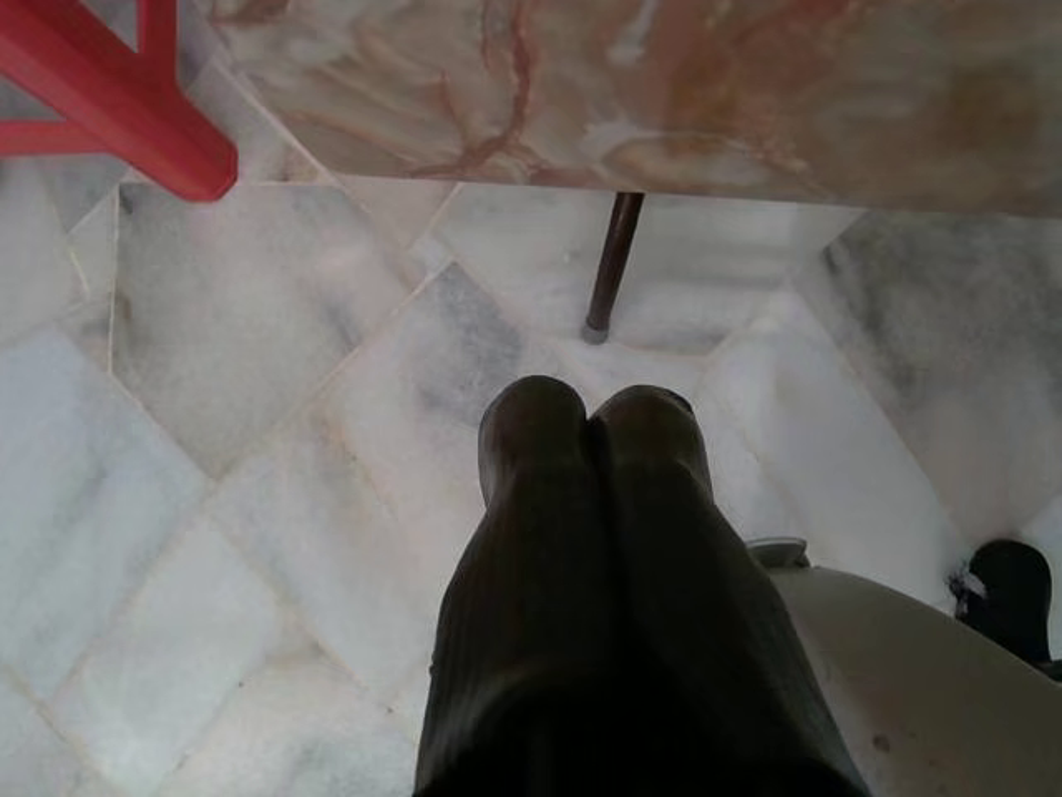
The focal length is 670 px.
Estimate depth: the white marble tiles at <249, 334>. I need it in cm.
~68.8 centimeters
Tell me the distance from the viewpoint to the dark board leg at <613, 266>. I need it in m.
~0.541 meters
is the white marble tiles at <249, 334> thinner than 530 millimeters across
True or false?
true
